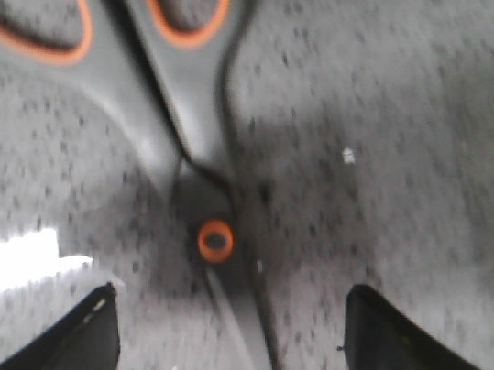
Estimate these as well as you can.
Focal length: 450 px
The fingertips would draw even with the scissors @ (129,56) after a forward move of 32mm.
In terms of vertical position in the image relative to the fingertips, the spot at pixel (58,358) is further down.
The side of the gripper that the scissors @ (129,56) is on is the left.
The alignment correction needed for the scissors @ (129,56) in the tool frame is 30mm left and 63mm up.
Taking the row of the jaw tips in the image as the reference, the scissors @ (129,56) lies above it.
